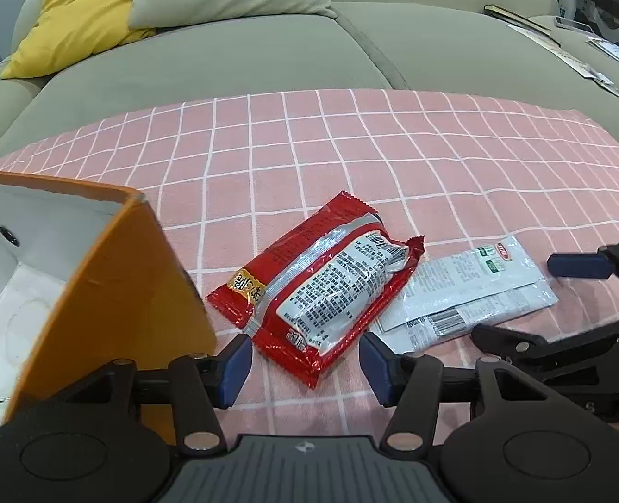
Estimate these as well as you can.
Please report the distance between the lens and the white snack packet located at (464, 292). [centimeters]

Approx. 20.0 centimeters.

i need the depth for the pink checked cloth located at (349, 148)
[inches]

Approx. 12.0 inches.

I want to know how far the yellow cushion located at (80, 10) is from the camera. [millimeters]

Approx. 524 millimeters.

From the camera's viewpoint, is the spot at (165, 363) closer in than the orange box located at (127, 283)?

Nope.

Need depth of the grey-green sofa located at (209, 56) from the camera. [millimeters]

Approx. 468 millimeters.

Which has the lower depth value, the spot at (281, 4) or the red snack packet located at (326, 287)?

The red snack packet located at (326, 287).

